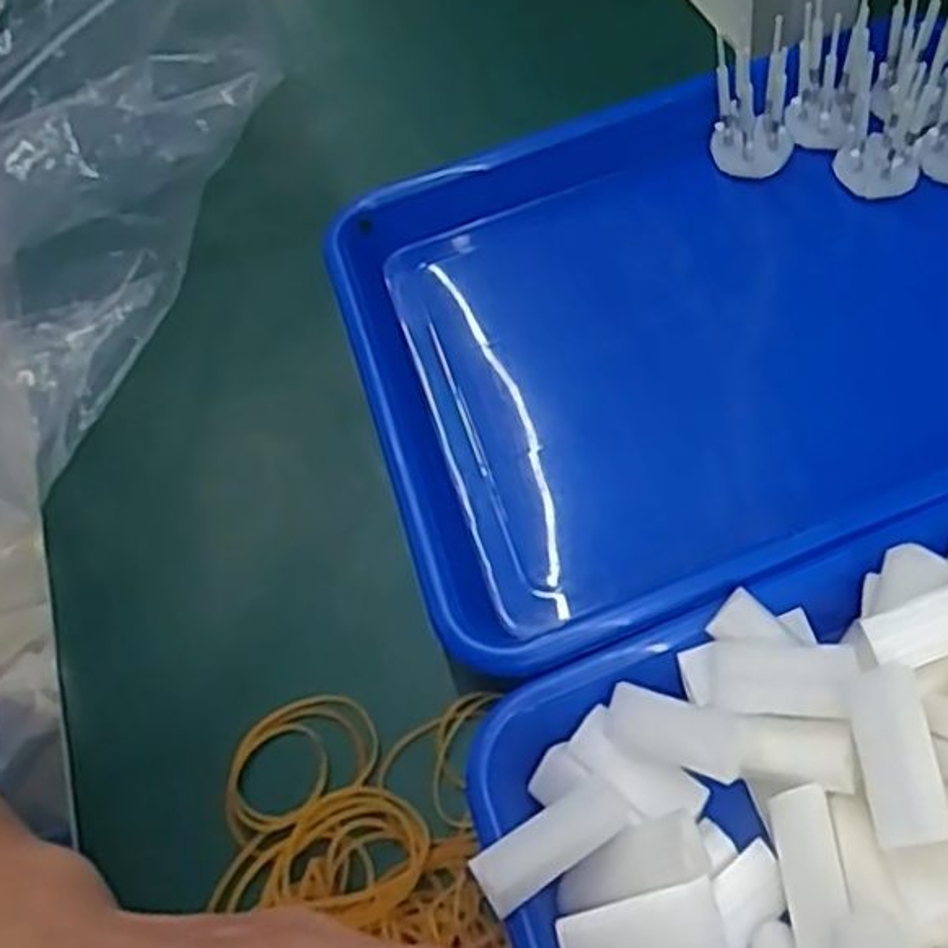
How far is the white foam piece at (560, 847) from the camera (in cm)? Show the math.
Edge pixels: (483, 891), (617, 791)
Real size: about 4.9 cm
Apparent size = sqrt((617 - 483)^2 + (891 - 791)^2) = 167 px
Focal length: about 990 px
Depth = focal length * real size / apparent size = 990 * 4.9 / 167 = 29.0 cm
